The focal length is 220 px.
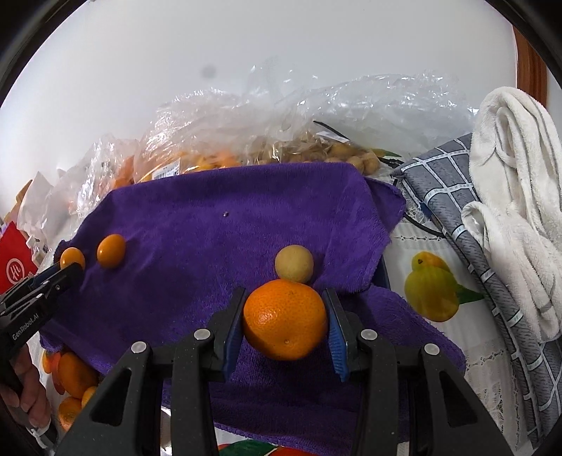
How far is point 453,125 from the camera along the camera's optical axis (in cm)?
17.1

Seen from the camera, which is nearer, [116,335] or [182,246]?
[116,335]

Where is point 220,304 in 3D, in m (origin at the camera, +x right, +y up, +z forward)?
(-0.045, -0.046, 0.142)

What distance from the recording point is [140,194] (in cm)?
22.8

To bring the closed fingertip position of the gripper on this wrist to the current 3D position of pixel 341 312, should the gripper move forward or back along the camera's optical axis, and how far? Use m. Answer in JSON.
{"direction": "back", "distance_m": 0.039}

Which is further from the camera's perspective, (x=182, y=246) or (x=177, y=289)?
(x=182, y=246)

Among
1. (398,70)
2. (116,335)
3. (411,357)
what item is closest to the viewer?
(411,357)

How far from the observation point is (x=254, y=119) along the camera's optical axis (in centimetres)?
23.5

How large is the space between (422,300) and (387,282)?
0.173 feet

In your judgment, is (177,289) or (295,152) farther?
(295,152)

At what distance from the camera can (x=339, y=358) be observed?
73 millimetres

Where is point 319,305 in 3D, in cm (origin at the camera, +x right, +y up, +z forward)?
(1.6, -3.1, 9.8)

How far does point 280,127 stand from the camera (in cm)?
22.9

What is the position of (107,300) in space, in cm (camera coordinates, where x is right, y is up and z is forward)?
(-16.9, -5.9, 14.8)

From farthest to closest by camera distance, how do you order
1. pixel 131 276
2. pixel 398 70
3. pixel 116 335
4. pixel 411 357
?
pixel 398 70
pixel 131 276
pixel 116 335
pixel 411 357

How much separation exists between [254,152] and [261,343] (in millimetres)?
221

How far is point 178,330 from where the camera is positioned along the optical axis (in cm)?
12.9

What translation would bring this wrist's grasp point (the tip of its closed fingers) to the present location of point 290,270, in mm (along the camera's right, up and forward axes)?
(2, 17, 6)

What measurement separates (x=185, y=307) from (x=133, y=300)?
0.057m

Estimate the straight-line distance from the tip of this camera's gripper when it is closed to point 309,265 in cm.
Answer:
2.6

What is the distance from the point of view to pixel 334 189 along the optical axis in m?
0.191

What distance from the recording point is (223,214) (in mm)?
208

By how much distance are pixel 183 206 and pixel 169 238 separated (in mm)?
48

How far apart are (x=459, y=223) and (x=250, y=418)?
7.49 inches

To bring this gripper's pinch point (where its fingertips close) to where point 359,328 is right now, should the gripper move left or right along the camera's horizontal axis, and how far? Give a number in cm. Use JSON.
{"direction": "right", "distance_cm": 2.9}

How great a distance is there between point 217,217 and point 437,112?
25.3cm

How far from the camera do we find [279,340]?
0.293 ft
